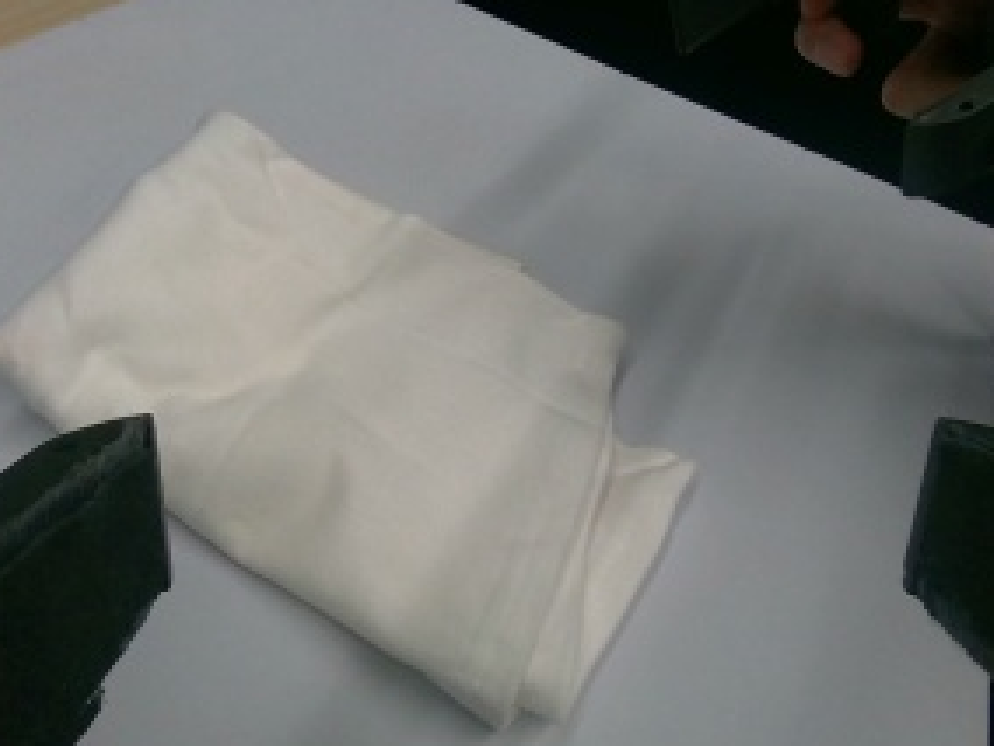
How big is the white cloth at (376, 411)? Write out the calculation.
Physical span ≈ 21.0 cm
Edges: (98, 232), (639, 580)
Apparent span = √((639 - 98)² + (580 - 232)²) = 643 px
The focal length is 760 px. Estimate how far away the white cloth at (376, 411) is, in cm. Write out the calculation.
Distance = focal length · physical span / apparent span = 760 · 21.0 / 643 = 24.8 cm
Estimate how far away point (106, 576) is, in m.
0.075
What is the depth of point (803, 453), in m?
0.304
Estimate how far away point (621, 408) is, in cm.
30.1
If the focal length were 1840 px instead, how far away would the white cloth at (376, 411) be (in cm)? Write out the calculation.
Distance = focal length · physical span / apparent span = 1840 · 21.0 / 643 = 60.1 cm
